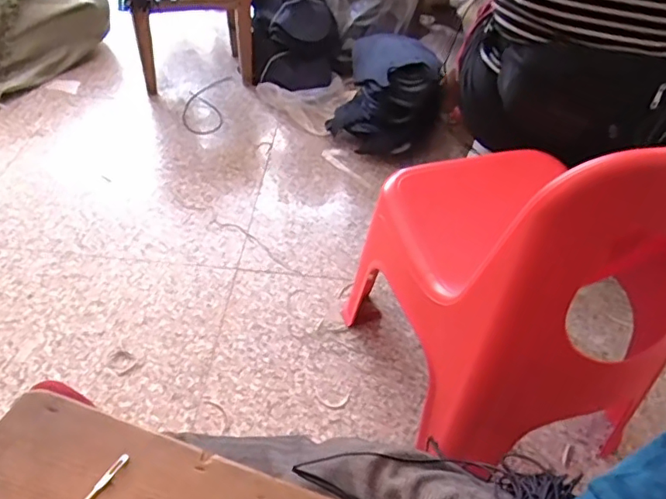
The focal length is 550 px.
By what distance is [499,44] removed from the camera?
3.104ft

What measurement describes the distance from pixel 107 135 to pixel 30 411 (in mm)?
1160

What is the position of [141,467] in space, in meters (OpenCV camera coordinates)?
(-0.143, 0.163, 0.414)

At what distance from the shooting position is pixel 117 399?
902 millimetres

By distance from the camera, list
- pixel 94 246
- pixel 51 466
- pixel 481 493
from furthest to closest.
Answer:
pixel 94 246 > pixel 481 493 > pixel 51 466

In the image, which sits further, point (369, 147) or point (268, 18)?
point (268, 18)

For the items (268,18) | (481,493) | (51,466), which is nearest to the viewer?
(51,466)

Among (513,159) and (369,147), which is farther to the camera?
(369,147)

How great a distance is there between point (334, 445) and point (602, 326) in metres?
0.74

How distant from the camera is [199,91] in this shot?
1.68 metres

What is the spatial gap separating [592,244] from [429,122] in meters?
0.94

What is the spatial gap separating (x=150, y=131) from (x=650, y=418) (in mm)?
1308

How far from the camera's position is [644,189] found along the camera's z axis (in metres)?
0.47

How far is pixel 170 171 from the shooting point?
1347mm

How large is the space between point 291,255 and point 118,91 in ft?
2.84

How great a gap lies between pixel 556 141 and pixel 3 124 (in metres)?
1.35

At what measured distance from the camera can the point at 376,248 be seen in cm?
84.2

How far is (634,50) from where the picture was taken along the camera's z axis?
0.85 meters

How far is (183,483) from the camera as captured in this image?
0.41 metres

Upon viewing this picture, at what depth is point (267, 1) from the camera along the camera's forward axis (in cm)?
171.1

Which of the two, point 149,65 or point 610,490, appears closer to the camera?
point 610,490

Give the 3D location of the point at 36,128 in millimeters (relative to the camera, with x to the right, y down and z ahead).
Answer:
(-771, -316, 1447)

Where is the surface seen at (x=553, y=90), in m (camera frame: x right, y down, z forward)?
(0.357, -0.257, 0.893)
